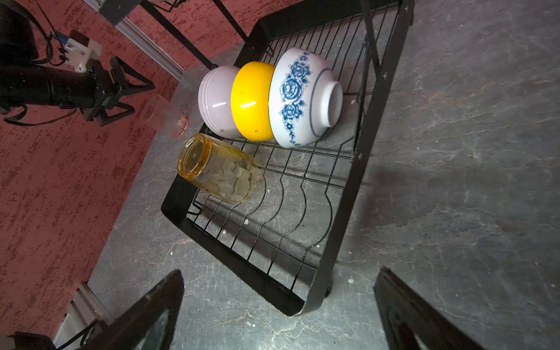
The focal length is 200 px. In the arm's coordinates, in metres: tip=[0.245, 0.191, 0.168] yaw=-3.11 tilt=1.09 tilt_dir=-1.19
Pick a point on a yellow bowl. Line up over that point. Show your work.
Yellow bowl: pixel (251, 99)
Going straight down, the gripper lands at: (356, 285)
Gap right in the picture: about -0.066 m
Gap up in the picture: about 0.199 m
Picture right, in the arm's axes = (cos(yaw), sin(yaw)) = (cos(-3.11), sin(-3.11)) = (-1.000, -0.032)
Picture up, in the arm's axes = (-sin(yaw), cos(yaw)) = (0.032, -1.000)
Move = gap right * picture right + gap up * picture up = -0.066 * (-1.000, -0.032) + 0.199 * (0.032, -1.000) = (0.072, -0.197) m
Target = tip + move = (0.245, 0.191) + (0.072, -0.197) = (0.317, -0.006) m
Distance to move = sqrt(0.072^2 + (-0.197)^2) = 0.210 m
Lined up before moving (within 0.02 m)? 0.210 >= 0.02, so no
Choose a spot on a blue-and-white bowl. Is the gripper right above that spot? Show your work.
Blue-and-white bowl: pixel (302, 96)
Going straight down, the gripper lands at: (356, 285)
Gap right in the picture: about 0.004 m
Gap up in the picture: about 0.163 m
Picture right, in the arm's axes = (cos(yaw), sin(yaw)) = (cos(-3.11), sin(-3.11)) = (-1.000, -0.032)
Picture up, in the arm's axes = (-sin(yaw), cos(yaw)) = (0.032, -1.000)
Move = gap right * picture right + gap up * picture up = 0.004 * (-1.000, -0.032) + 0.163 * (0.032, -1.000) = (0.001, -0.163) m
Target = tip + move = (0.245, 0.191) + (0.001, -0.163) = (0.246, 0.028) m
Distance to move = sqrt(0.001^2 + (-0.163)^2) = 0.163 m
Lined up (within 0.02 m)? 0.163 >= 0.02, so no
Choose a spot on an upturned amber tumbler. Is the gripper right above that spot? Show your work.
Upturned amber tumbler: pixel (218, 168)
Going straight down, the gripper lands at: (356, 285)
Gap right in the picture: about -0.126 m
Gap up in the picture: about 0.127 m
Picture right, in the arm's axes = (cos(yaw), sin(yaw)) = (cos(-3.11), sin(-3.11)) = (-1.000, -0.032)
Picture up, in the arm's axes = (-sin(yaw), cos(yaw)) = (0.032, -1.000)
Move = gap right * picture right + gap up * picture up = -0.126 * (-1.000, -0.032) + 0.127 * (0.032, -1.000) = (0.130, -0.123) m
Target = tip + move = (0.245, 0.191) + (0.130, -0.123) = (0.375, 0.068) m
Distance to move = sqrt(0.130^2 + (-0.123)^2) = 0.179 m
Lined up (within 0.02 m)? 0.179 >= 0.02, so no
